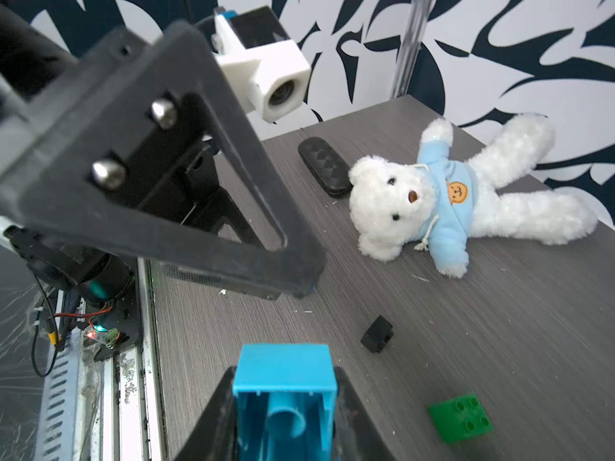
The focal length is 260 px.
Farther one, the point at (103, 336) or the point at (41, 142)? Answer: The point at (103, 336).
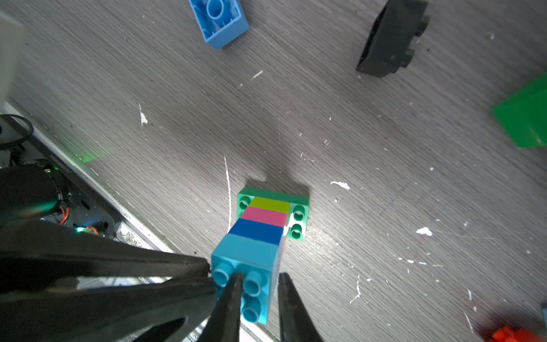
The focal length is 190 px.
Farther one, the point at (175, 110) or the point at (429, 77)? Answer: The point at (175, 110).
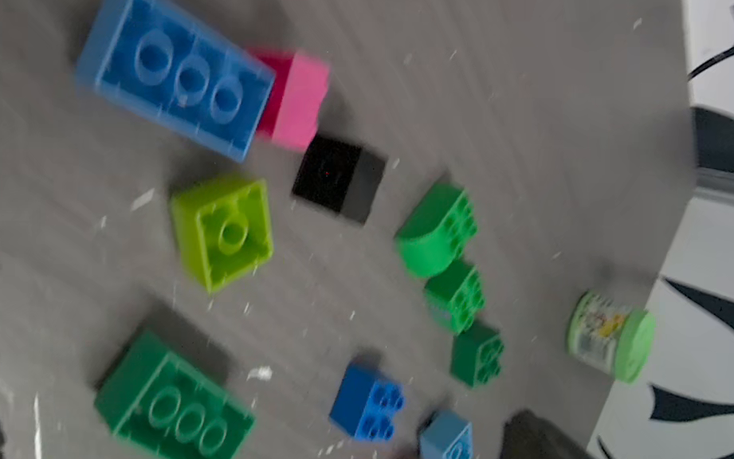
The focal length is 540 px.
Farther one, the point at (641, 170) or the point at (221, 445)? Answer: The point at (641, 170).
